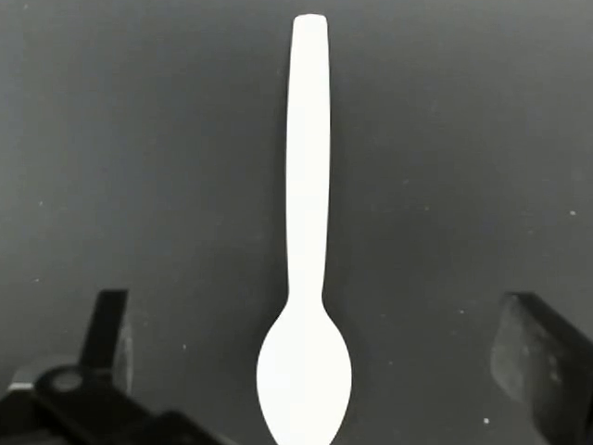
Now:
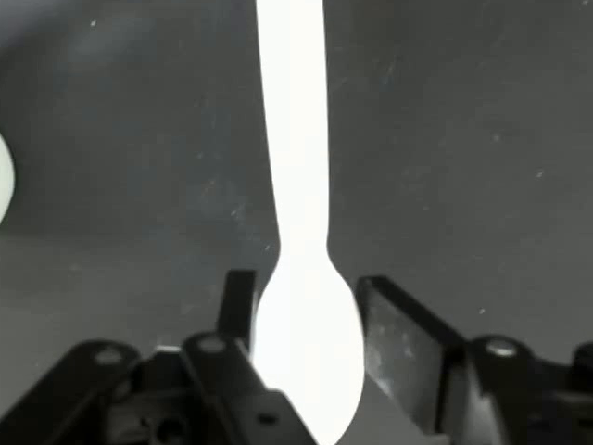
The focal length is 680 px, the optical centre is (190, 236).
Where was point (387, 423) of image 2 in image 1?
out of view
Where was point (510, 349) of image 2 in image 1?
on the gripper
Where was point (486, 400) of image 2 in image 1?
on the gripper
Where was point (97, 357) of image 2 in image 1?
on the gripper
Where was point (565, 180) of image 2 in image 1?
out of view
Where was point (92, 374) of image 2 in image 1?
on the gripper
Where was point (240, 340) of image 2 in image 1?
on the gripper
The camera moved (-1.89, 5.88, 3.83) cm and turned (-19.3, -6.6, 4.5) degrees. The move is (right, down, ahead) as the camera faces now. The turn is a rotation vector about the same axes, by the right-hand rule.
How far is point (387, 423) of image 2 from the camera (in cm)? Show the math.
In image 1: out of view, so can't triangulate
Estimated depth ≈ 32.9 cm
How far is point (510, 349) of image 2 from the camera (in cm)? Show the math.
In image 1: it moves with the camera, so can't triangulate
Estimated depth ≈ 12.6 cm
